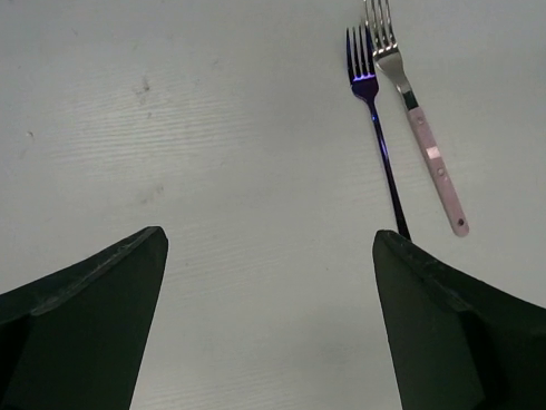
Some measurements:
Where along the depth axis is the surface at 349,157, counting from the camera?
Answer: Somewhere near 14.1in.
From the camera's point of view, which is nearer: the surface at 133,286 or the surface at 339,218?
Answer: It looks like the surface at 133,286 is nearer.
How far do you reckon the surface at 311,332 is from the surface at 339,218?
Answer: Looks like 3.7in.
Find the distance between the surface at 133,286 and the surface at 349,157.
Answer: They're about 10.5in apart.
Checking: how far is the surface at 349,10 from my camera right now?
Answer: It's roughly 14.3in from the lens.
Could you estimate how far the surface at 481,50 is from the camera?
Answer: 14.6in or so.
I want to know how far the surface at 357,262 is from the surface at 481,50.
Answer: It's about 8.5in.
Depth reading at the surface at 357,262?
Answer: Around 14.1in.
